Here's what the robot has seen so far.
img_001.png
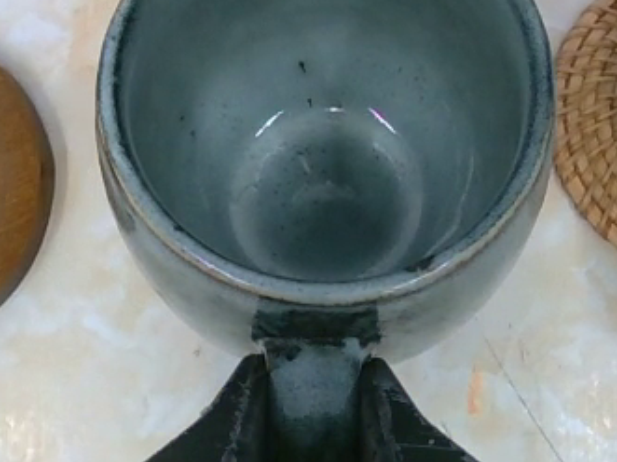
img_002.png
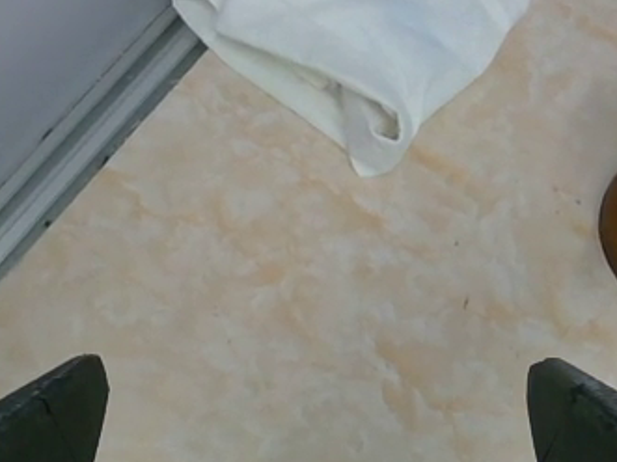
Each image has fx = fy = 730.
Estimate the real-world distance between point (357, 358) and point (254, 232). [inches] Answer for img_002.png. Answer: 3.5 in
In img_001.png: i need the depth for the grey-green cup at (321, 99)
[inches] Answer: 6.7 in
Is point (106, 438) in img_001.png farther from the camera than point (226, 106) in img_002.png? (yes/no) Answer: no
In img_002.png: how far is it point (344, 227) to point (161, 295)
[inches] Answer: 4.2 in
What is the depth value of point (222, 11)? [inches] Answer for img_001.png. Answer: 5.8 in
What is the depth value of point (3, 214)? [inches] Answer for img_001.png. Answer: 9.2 in
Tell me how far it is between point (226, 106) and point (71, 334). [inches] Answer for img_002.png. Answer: 6.1 in
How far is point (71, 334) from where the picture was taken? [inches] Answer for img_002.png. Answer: 14.9 in
